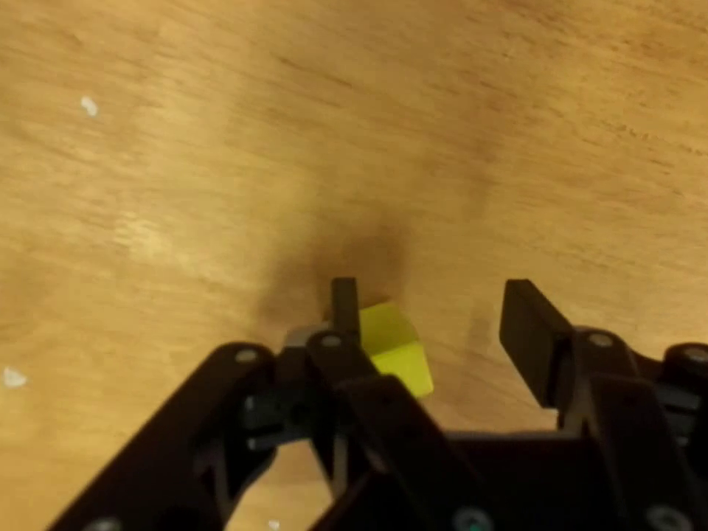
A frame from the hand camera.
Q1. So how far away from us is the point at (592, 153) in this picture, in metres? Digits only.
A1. 0.19

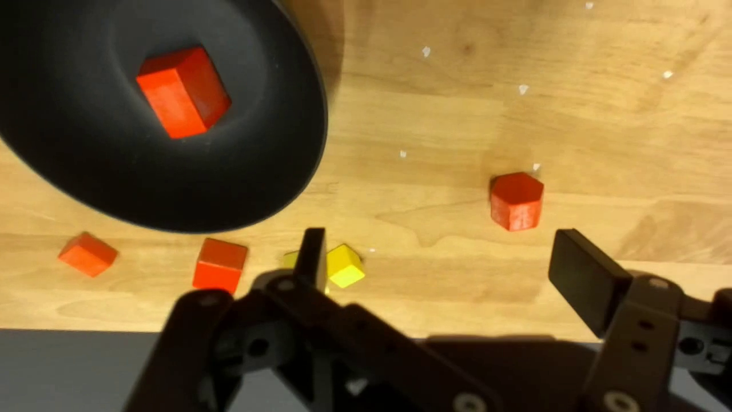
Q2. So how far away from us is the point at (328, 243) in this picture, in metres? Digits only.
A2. 0.38

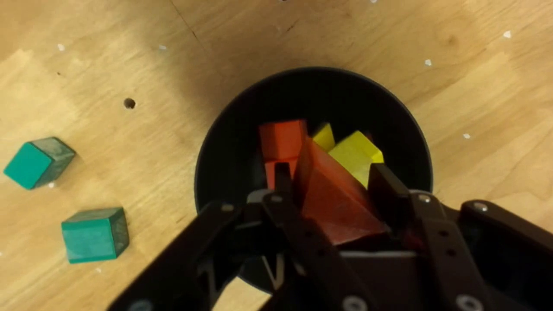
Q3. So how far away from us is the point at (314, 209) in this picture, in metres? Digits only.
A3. 0.15

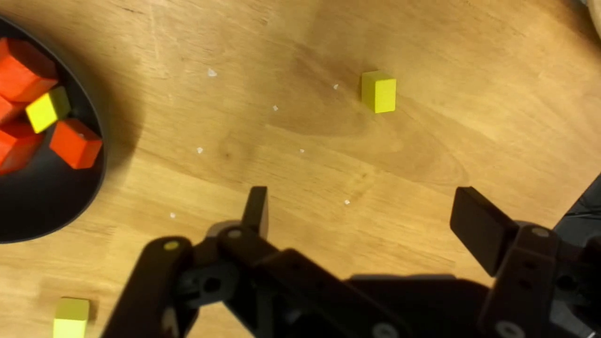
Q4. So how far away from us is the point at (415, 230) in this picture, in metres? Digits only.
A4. 0.41

